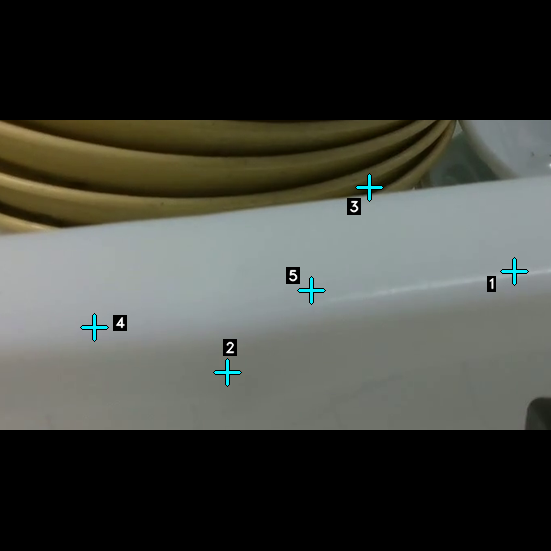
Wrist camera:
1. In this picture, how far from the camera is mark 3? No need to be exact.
23 cm
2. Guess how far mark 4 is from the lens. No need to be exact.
12 cm
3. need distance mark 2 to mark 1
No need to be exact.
5 cm
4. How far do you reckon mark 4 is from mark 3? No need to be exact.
13 cm
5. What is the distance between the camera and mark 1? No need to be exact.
13 cm
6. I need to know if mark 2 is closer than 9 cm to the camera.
no
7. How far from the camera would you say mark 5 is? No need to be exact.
13 cm
